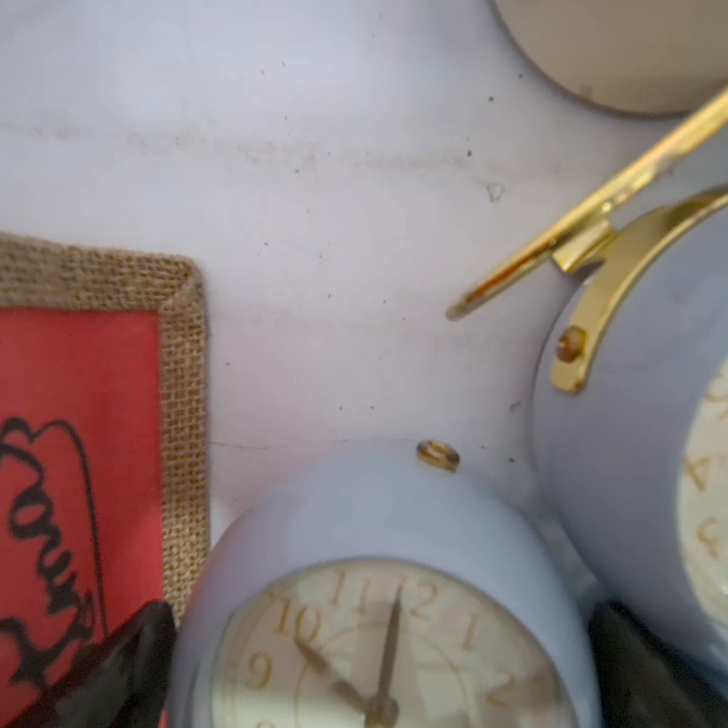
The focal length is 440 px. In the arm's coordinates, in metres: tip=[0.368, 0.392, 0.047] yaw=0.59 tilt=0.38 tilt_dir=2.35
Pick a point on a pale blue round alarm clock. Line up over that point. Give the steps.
Pale blue round alarm clock: at (376, 684)
Spot straight below the gripper: (381, 631)
Gap right in the picture ~ 0.000 m
Gap up in the picture ~ 0.000 m
Picture right, in the arm's axes = (cos(yaw), sin(yaw)) = (cos(0.59), sin(0.59)) = (0.831, 0.556)
Picture up, in the arm's axes = (-sin(yaw), cos(yaw)) = (-0.556, 0.831)
Move = gap right * picture right + gap up * picture up = 0.000 * (0.831, 0.556) + 0.000 * (-0.556, 0.831) = (0.000, 0.000) m
Target = tip + move = (0.368, 0.392) + (0.000, 0.000) = (0.368, 0.392) m
Distance to move = sqrt(0.000**2 + 0.000**2) = 0.000 m
Lined up already (within 0.02 m)? 0.000 < 0.02, so yes
